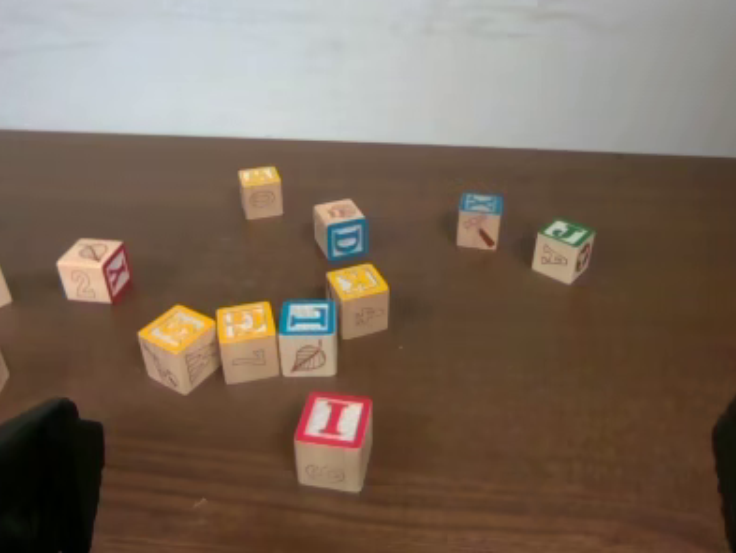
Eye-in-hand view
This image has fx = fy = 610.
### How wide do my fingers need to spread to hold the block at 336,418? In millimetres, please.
32 millimetres

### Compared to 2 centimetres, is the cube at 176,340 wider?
yes

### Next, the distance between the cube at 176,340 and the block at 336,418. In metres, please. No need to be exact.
0.10 metres

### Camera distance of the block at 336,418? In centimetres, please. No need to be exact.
28 centimetres

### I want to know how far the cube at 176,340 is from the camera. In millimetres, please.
320 millimetres

